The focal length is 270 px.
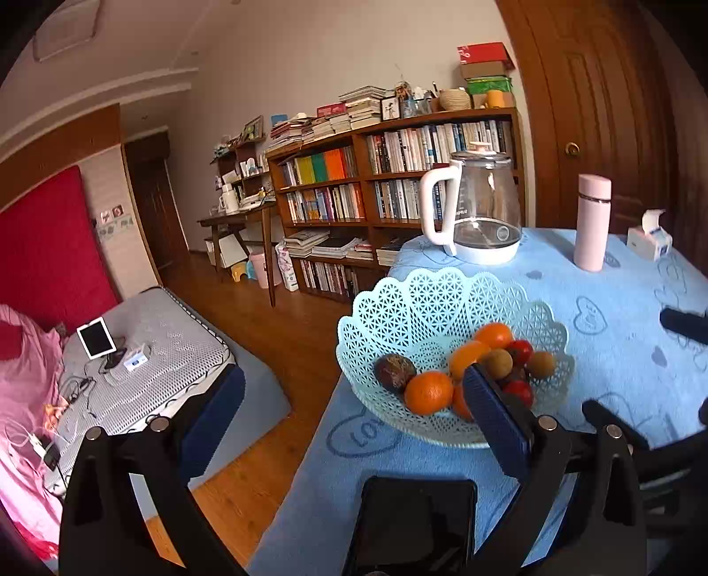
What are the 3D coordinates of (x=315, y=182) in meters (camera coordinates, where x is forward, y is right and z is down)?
(1.651, -0.229, -0.691)

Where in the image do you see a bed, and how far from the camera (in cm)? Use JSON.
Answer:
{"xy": [173, 347], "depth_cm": 98.7}

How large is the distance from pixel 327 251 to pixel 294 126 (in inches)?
34.01

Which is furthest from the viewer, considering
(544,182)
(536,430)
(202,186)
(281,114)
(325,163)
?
(202,186)

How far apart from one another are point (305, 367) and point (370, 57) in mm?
1824

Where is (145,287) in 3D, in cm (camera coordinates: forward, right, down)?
(274.9, -261.7, -3.3)

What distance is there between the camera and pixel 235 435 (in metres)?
0.884

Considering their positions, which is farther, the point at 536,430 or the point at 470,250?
the point at 470,250

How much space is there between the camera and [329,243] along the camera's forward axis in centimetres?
187.5

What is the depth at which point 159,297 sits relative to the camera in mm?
1644

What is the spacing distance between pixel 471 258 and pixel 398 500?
394 mm

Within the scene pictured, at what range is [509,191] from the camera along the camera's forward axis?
38.9 cm

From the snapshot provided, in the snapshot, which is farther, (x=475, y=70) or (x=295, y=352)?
(x=295, y=352)

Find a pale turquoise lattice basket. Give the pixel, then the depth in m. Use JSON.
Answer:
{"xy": [425, 310], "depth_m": 0.301}

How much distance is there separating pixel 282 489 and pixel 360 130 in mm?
1606

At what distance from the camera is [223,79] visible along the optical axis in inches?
79.64

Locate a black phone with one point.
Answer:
[412,523]

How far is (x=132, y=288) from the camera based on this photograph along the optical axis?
2604 mm

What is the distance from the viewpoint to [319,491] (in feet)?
0.528

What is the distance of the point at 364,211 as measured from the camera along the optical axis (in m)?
1.525

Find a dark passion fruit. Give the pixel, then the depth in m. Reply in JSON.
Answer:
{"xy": [395, 372], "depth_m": 0.217}
